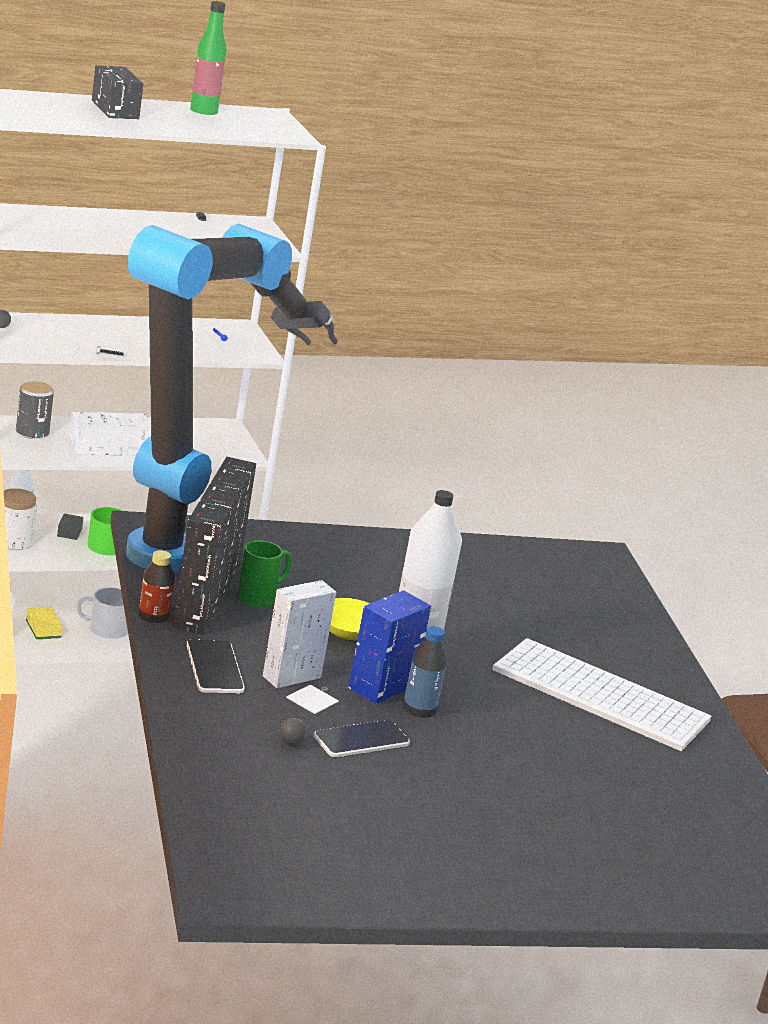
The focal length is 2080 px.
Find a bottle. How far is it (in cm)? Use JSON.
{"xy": [157, 589], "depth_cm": 350.4}
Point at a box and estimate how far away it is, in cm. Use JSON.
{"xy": [299, 633], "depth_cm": 338.1}
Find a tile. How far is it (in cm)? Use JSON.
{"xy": [312, 699], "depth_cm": 339.2}
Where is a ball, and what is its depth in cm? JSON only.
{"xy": [293, 731], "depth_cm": 323.6}
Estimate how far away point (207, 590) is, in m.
3.49
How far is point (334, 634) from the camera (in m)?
3.58
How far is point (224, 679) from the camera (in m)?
3.39
